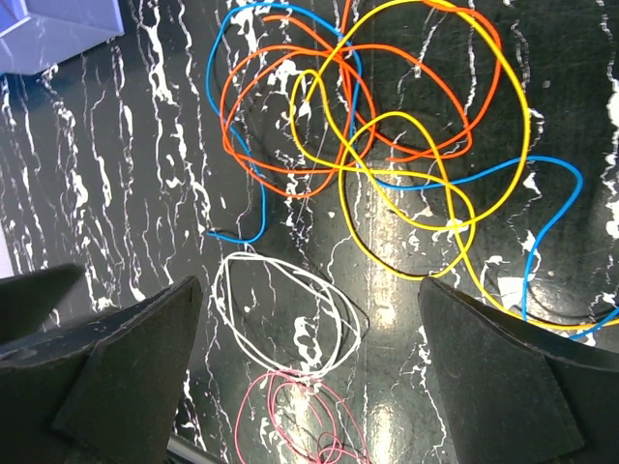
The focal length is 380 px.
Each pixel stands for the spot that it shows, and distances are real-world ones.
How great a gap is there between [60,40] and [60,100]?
0.328 ft

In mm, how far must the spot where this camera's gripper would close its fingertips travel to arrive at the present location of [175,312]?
51

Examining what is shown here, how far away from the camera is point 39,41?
0.320 metres

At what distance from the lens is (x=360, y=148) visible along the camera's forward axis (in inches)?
9.62

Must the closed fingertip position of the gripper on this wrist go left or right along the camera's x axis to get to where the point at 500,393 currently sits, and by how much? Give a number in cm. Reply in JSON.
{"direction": "right", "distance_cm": 4.4}

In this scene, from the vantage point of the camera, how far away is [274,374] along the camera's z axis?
333mm

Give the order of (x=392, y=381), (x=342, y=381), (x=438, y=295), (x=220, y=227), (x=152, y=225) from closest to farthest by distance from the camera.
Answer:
1. (x=438, y=295)
2. (x=392, y=381)
3. (x=342, y=381)
4. (x=220, y=227)
5. (x=152, y=225)

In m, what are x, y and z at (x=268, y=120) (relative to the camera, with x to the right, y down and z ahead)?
(-0.033, -0.084, 0.274)

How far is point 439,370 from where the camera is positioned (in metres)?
0.126

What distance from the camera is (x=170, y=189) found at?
34.8cm

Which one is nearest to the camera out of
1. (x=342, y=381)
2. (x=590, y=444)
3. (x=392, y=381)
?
(x=590, y=444)

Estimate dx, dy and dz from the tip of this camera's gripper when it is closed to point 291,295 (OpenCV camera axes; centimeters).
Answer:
(-1.6, 2.8, 15.5)

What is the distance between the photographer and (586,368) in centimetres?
6.0

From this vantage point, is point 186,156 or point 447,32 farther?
point 186,156

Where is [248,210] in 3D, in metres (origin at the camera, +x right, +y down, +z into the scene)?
(-0.052, -0.021, 0.305)

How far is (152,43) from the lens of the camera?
0.315 m

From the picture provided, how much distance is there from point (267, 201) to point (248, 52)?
0.108 metres

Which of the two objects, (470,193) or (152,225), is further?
(152,225)

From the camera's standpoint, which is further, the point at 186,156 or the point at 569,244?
the point at 186,156

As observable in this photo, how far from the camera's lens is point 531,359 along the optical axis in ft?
0.242

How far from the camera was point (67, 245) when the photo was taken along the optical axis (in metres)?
0.473

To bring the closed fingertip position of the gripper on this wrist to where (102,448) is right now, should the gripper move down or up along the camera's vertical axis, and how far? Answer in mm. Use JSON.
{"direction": "down", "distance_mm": 25}

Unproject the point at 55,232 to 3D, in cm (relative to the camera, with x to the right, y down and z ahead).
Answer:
(-33.1, -0.5, 48.1)

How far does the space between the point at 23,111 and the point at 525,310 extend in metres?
0.557

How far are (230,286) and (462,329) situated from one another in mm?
259

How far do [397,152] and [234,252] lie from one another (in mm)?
164

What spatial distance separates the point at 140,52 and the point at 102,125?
0.309 ft
